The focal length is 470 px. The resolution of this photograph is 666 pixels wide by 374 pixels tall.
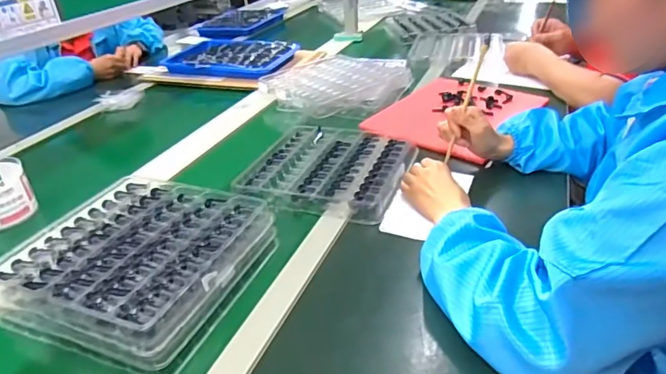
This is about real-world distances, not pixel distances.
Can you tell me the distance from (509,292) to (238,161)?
82.4cm

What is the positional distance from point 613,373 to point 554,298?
12.4 cm

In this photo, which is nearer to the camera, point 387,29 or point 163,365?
point 163,365

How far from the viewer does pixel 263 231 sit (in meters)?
0.633

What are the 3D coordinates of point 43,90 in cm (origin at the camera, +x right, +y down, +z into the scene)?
(-73.0, -24.2, 119.4)

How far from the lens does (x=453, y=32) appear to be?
58.55 inches

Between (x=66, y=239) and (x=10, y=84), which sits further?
(x=10, y=84)

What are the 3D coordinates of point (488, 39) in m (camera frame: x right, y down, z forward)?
(0.450, -0.425, 1.389)

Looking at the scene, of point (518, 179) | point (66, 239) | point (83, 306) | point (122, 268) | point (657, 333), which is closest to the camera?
point (657, 333)

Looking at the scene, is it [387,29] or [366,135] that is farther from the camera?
[387,29]

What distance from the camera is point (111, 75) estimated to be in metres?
1.322

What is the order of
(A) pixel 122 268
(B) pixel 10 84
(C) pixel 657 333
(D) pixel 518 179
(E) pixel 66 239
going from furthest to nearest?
(B) pixel 10 84 > (D) pixel 518 179 > (E) pixel 66 239 > (A) pixel 122 268 > (C) pixel 657 333

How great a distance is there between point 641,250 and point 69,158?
4.196 feet

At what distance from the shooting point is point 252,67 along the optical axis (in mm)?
1212

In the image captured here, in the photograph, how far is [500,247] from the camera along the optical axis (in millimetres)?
488

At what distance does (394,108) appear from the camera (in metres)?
1.022

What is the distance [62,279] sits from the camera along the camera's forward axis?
1.725 feet

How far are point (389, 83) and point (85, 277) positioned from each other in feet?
2.579

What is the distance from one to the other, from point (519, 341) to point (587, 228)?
0.392 feet

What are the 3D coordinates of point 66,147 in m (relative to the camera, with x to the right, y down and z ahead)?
(-0.696, -0.104, 1.231)

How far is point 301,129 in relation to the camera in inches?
36.36

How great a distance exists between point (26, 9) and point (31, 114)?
29.69 inches

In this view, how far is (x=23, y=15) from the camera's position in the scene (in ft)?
2.030
